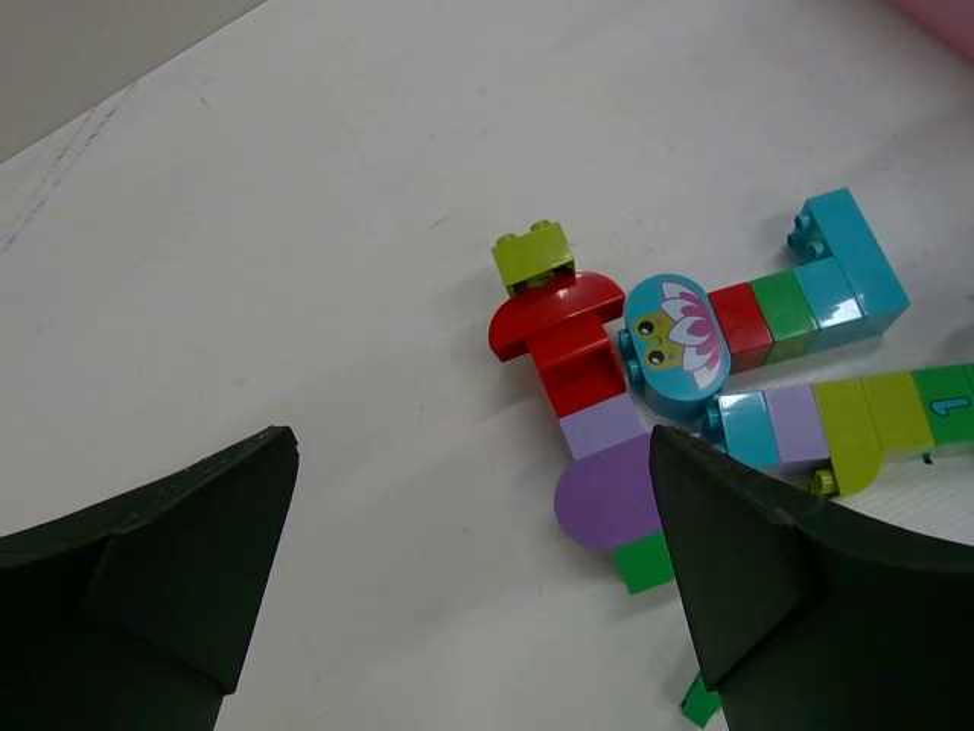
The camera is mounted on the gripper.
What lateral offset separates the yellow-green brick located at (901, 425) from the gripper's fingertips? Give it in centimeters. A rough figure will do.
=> 17 right
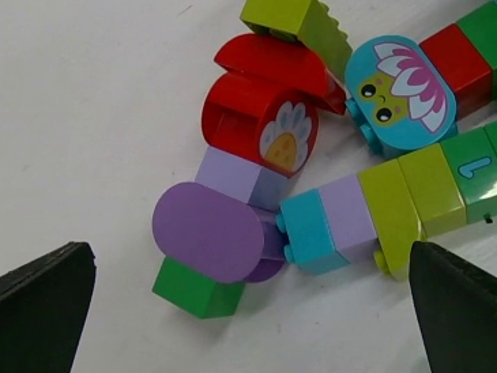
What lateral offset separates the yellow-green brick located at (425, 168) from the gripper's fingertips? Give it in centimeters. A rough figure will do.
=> 7 right
